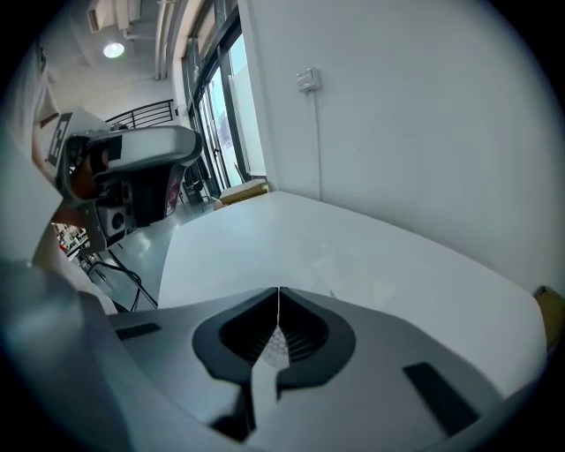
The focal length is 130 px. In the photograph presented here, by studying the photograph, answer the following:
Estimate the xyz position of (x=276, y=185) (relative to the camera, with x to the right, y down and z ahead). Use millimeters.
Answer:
(-33, -231, 771)

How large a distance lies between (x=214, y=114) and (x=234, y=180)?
1147mm

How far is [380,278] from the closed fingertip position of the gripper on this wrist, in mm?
236

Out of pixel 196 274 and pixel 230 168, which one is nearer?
pixel 196 274

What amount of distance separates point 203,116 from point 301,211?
123.15 inches

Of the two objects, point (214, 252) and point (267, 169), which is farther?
point (267, 169)

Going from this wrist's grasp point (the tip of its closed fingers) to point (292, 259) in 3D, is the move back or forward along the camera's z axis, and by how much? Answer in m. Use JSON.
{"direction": "forward", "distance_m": 0.202}

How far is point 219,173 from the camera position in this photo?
2309mm

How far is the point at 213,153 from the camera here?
2078 mm

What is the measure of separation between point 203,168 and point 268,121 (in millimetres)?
2967

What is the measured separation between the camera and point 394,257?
0.811ft

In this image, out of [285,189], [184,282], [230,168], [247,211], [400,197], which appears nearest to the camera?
[184,282]

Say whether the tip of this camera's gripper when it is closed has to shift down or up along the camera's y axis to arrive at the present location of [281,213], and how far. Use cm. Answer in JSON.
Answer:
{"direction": "up", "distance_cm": 9.9}

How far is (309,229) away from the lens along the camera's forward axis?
0.397 m

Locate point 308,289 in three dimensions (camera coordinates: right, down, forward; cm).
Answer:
(5.0, 12.3, 23.8)

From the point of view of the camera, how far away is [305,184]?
0.629 metres

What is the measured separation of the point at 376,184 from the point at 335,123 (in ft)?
0.866

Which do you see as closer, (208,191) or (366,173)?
(366,173)

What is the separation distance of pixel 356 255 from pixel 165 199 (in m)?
0.348

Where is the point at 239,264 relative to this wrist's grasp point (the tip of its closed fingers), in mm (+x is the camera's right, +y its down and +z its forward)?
(-101, 47, 214)

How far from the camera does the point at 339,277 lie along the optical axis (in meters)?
0.245

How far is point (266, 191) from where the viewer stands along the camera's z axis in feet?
2.651

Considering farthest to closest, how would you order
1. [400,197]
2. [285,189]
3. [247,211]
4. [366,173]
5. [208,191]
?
[208,191] > [285,189] > [247,211] > [366,173] > [400,197]

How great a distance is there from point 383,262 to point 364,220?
175 millimetres

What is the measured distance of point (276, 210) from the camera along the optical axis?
551 mm

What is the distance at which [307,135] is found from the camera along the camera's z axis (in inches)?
19.56

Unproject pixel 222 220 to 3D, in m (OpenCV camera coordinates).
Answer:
(-0.265, -0.020, 0.556)
